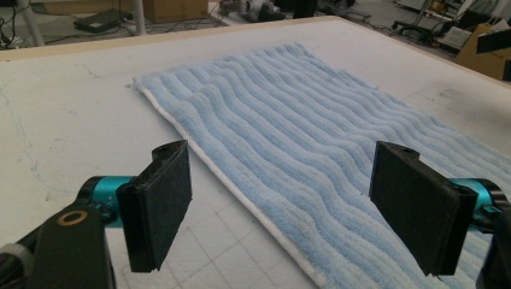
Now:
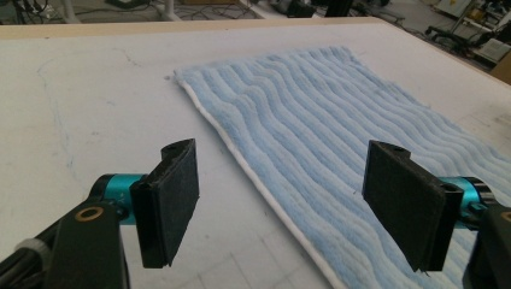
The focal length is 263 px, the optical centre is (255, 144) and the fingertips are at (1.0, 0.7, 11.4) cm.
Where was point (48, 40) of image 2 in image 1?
[9, 62]
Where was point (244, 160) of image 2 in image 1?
[199, 148]
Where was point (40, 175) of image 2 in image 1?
[5, 180]
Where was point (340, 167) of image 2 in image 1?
[291, 147]
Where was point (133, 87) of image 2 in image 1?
[94, 97]
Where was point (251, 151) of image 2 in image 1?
[206, 140]
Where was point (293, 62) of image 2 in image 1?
[247, 60]
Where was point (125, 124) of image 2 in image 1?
[88, 129]
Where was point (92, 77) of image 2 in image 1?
[54, 92]
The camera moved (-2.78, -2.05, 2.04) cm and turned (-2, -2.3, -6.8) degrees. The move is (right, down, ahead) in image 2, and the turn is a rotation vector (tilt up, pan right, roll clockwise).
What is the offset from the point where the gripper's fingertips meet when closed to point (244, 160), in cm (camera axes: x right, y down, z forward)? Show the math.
Same point in image 1: (199, 148)
Lens distortion: small
Without the rotation = (199, 148) rotated by (2, 2.3, 6.8) degrees = (210, 133)
Shift in x = 210 − 244 = -34 px
Pixels from centre = 210 − 255 = -45 px
Depth = (focal length × move right − pixels from centre × move ahead) / shift = (263 × (-2.78) − (-45) × 2.04) / (-34) = (-731.14 − (-91.8)) / (-34) = -639.34 / (-34) = 18.8 cm
Right of the camera = (x − centre x) × depth / focal length = (244 − 255) × 18.8 / 263 = -0.8 cm
Down from the camera = (y − centre y) × depth / focal length = (160 − 144) × 18.8 / 263 = 1.1 cm
From the fingertips = (right, down, depth) − fingertips = (-0.8, 1.1, 18.8) − (1.0, 0.7, 11.4) = (-1.8, 0.4, 7.4) cm
If I closed now, would that point be between the fingertips? no
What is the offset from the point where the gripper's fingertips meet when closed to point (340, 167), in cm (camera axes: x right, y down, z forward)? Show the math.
Same point in image 1: (291, 147)
Lens distortion: small
Without the rotation = (291, 147) rotated by (2, 2.3, 6.8) degrees = (302, 143)
Shift in x = 302 − 340 = -38 px
Pixels from centre = 302 − 255 = 47 px
Depth = (focal length × move right − pixels from centre × move ahead) / shift = (263 × (-2.78) − 47 × 2.04) / (-38) = (-731.14 − 95.88) / (-38) = -827.02 / (-38) = 21.8 cm
Right of the camera = (x − centre x) × depth / focal length = (340 − 255) × 21.8 / 263 = 7.0 cm
Down from the camera = (y − centre y) × depth / focal length = (167 − 144) × 21.8 / 263 = 1.9 cm
From the fingertips = (right, down, depth) − fingertips = (7.0, 1.9, 21.8) − (1.0, 0.7, 11.4) = (6.0, 1.2, 10.4) cm
If I closed now, would that point be between the fingertips? no
